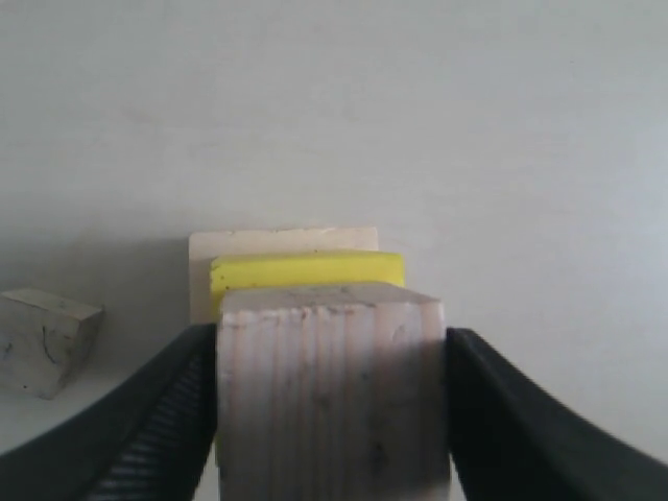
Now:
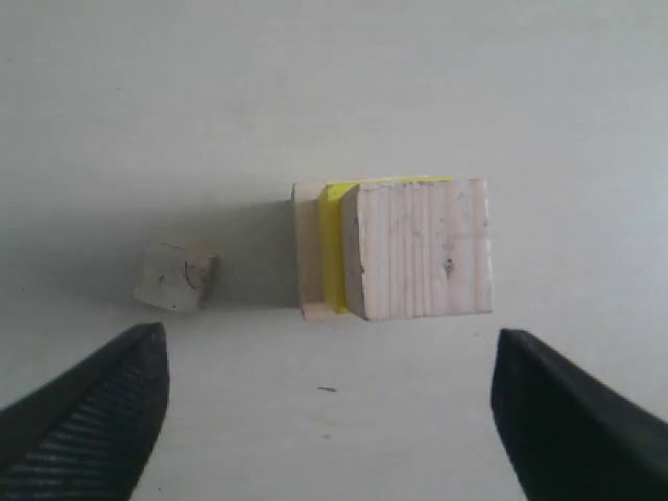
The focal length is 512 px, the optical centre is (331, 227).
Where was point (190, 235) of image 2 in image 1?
[65, 278]
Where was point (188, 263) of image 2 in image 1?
[47, 328]
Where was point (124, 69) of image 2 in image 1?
out of view
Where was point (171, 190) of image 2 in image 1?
[39, 218]
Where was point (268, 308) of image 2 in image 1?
hidden
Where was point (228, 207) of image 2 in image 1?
[117, 241]
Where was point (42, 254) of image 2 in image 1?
out of view
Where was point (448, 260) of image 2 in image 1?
[376, 447]
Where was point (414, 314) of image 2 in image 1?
out of view
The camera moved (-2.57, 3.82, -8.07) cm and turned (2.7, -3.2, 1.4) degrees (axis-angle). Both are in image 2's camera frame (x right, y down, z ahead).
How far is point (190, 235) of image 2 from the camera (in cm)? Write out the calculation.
Same point in image 1: (65, 278)
Lens distortion: small
With the camera's turn undone = (65, 278) rotated by (-2.7, 3.2, -1.4) degrees = (100, 307)
Disparity in x = 100 - 190 = -90 px
Pixels from centre = 100 - 331 = -231 px
Depth = (focal length * move right - pixels from centre * move ahead) / disparity = (512 * (-2.57) - (-231) * (-8.07)) / (-90) = (-1315.84 - 1864.17) / (-90) = -3180.01 / (-90) = 35.3 cm
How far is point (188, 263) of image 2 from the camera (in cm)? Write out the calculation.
Same point in image 1: (47, 328)
Lens distortion: small
With the camera's turn undone = (47, 328) rotated by (-2.7, 3.2, -1.4) degrees = (83, 357)
Disparity in x = 83 - 188 = -105 px
Pixels from centre = 83 - 331 = -248 px
Depth = (focal length * move right - pixels from centre * move ahead) / disparity = (512 * (-2.57) - (-248) * (-8.07)) / (-105) = (-1315.84 - 2001.36) / (-105) = -3317.2 / (-105) = 31.6 cm
